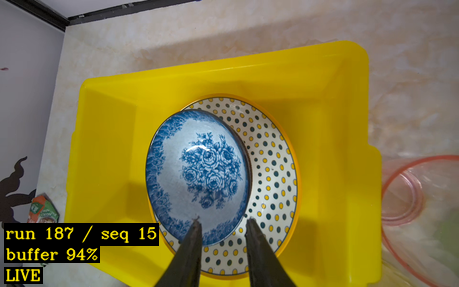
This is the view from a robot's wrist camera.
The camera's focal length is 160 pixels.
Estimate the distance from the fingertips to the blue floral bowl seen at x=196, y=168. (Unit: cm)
11.4
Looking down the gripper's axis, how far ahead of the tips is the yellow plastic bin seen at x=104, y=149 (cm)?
18.3
